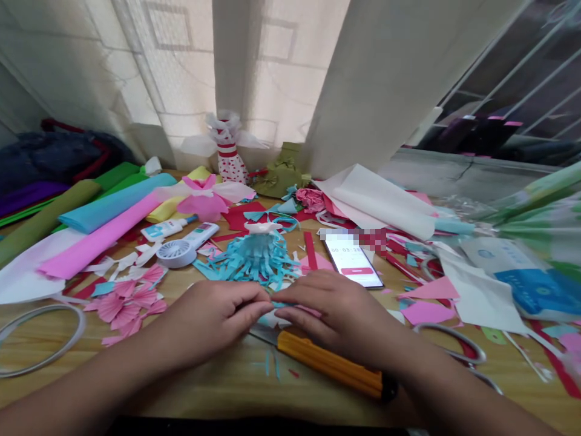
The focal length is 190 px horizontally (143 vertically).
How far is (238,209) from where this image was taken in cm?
44.8

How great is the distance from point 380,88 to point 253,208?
1.330 ft

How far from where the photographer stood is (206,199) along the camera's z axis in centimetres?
34.7

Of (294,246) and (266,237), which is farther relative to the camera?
(294,246)

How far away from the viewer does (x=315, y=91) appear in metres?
0.407

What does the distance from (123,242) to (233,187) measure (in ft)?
0.805

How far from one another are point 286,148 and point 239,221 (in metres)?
0.269

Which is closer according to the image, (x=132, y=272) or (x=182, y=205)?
(x=132, y=272)

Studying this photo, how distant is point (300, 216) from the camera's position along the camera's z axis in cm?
48.6

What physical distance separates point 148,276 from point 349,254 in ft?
1.177

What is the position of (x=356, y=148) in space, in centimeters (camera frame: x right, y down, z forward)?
(16.6, -23.8, 50.8)

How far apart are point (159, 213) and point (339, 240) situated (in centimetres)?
39.1

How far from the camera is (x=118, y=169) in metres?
0.434

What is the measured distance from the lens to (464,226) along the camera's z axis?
1.637 ft

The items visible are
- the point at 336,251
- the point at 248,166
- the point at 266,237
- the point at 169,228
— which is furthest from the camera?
the point at 248,166

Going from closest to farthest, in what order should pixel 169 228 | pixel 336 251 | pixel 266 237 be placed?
pixel 266 237 → pixel 169 228 → pixel 336 251

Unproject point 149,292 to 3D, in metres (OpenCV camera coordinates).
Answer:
(-0.205, 0.145, 0.254)

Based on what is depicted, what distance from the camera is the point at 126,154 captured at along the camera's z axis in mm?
476

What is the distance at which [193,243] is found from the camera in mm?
312

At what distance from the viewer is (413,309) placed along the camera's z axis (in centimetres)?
33.9

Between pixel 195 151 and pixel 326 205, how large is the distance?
368 mm

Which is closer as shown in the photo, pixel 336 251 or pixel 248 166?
pixel 336 251

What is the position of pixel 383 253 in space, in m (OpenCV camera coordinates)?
(0.192, 0.100, 0.427)
